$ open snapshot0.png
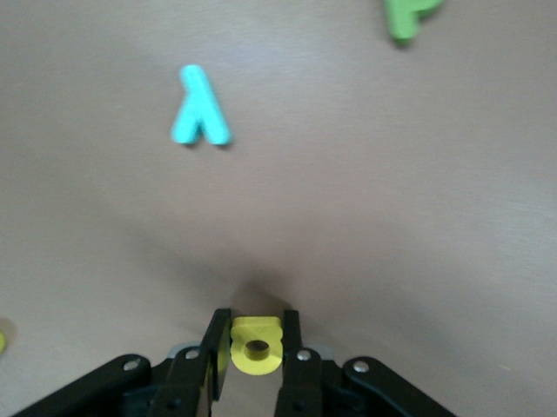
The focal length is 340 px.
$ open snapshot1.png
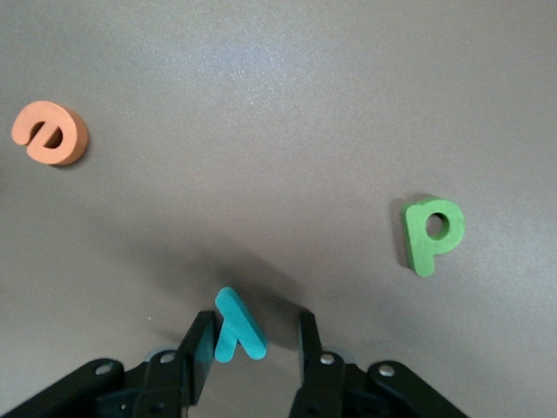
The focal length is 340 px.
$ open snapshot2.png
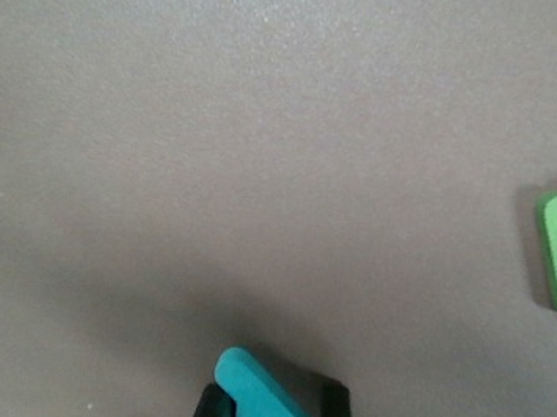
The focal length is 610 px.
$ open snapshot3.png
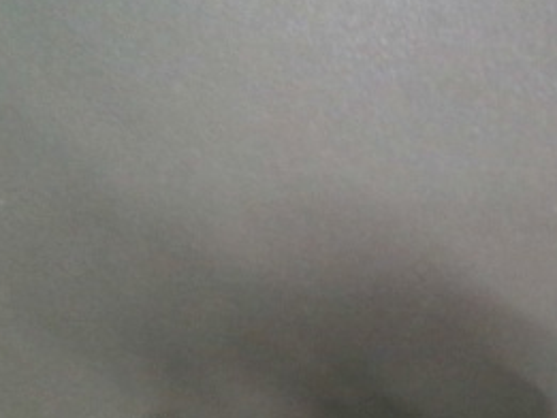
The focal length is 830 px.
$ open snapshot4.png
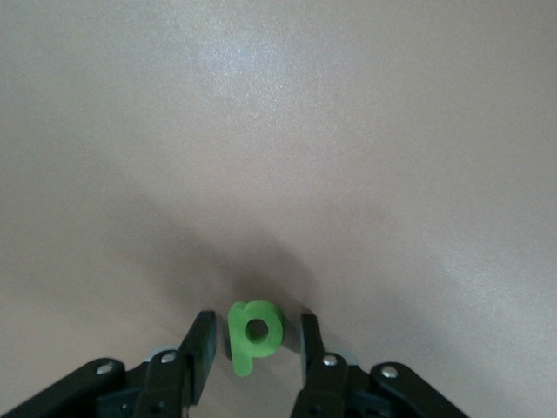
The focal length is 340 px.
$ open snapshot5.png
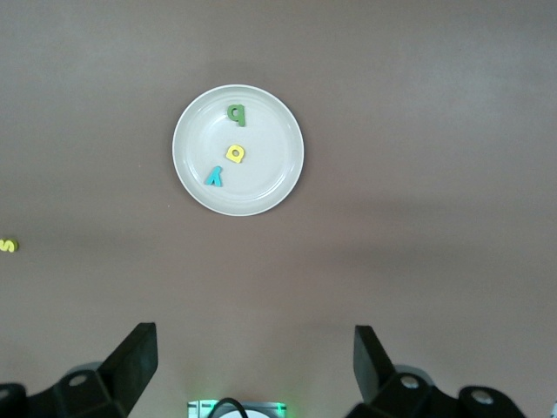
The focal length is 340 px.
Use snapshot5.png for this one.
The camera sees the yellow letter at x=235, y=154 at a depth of 53.1 cm.
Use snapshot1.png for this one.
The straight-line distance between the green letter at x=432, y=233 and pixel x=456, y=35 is 8.4 cm.
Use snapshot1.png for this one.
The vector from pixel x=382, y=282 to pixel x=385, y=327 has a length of 2.2 cm.
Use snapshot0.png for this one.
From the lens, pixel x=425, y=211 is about 14.9 cm away.
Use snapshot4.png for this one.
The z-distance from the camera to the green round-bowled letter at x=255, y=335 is 15.4 cm.
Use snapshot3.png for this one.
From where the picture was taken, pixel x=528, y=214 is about 15.0 cm away.
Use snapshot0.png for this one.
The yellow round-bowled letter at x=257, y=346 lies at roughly 15.9 cm from the camera.
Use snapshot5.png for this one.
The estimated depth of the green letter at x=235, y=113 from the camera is 51.3 cm.
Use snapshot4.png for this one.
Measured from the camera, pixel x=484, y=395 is 15.7 cm away.
